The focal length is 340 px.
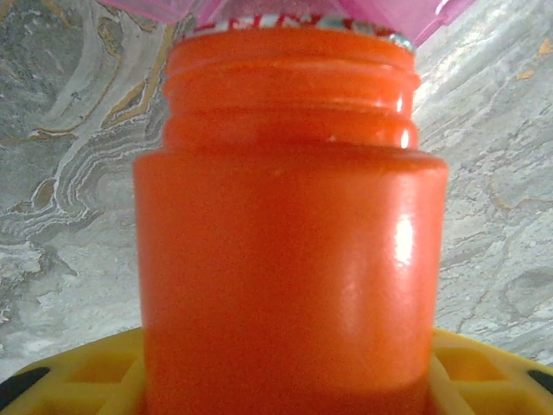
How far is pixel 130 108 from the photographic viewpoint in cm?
10.4

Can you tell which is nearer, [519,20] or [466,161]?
[519,20]

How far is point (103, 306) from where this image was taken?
16.2 cm

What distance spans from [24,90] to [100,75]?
0.96 inches

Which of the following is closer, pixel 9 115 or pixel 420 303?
pixel 420 303

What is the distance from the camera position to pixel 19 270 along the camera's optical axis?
14.6 cm

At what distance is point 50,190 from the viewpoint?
4.80 inches

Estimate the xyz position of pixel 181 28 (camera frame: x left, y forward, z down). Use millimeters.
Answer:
(27, 91, -49)

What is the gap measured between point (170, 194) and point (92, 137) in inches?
2.97

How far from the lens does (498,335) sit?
181mm

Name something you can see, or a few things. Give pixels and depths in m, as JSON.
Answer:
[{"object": "small orange bottle", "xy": [289, 217], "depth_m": 0.049}]

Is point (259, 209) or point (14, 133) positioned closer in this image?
point (259, 209)

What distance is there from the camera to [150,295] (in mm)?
59

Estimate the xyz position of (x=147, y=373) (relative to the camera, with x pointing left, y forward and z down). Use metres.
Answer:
(0.025, 0.062, 0.031)

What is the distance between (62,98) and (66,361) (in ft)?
0.253

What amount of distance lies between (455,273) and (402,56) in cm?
12.3

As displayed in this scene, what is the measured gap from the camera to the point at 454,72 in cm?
9.9

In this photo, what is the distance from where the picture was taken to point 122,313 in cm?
16.5
